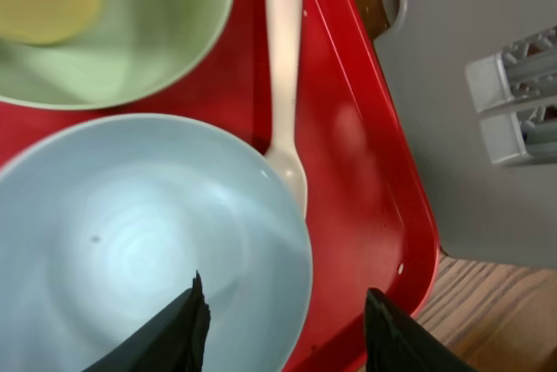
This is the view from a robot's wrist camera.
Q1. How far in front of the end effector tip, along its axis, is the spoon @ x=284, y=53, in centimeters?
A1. 11.9

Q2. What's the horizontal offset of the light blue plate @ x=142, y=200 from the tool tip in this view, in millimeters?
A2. left by 66

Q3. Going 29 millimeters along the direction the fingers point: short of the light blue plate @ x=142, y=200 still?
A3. Yes

